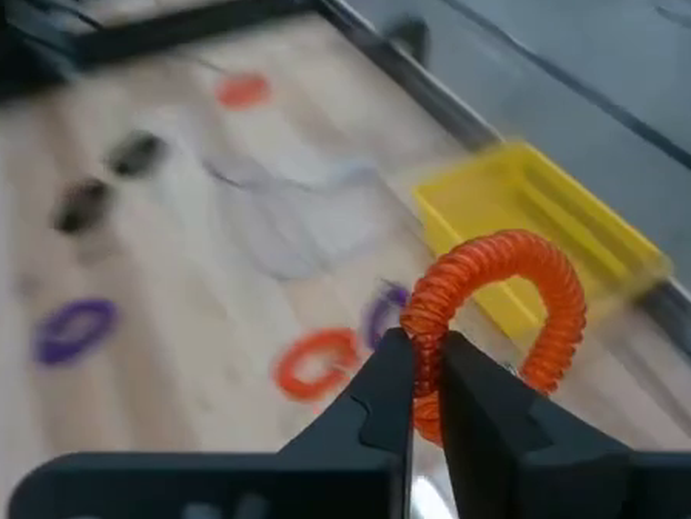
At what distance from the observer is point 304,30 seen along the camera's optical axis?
2.097 ft

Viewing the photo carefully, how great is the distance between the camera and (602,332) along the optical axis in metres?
0.347

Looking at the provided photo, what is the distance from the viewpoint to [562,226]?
38.6cm

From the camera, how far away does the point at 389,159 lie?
475 millimetres

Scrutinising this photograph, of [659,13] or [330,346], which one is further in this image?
[659,13]

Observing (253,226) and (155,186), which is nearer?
(253,226)

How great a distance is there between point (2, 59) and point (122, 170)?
20.7 centimetres

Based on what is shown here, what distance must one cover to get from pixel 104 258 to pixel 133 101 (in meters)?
0.220

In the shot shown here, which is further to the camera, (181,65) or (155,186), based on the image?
(181,65)

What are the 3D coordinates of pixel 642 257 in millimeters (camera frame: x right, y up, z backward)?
(202, 2, -328)

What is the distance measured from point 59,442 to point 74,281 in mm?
128

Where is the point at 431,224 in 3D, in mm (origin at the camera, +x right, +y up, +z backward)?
(64, 25, -368)

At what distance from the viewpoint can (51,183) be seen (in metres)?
0.470

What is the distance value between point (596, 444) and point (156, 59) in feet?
2.143

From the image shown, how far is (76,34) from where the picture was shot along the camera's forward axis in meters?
0.611

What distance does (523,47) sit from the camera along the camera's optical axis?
88.70 inches

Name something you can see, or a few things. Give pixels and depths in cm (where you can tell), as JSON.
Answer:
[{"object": "ring", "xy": [424, 352]}, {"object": "orange-red spring keychain", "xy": [500, 315], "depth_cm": 34.1}]

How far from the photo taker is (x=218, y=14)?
2.107 feet
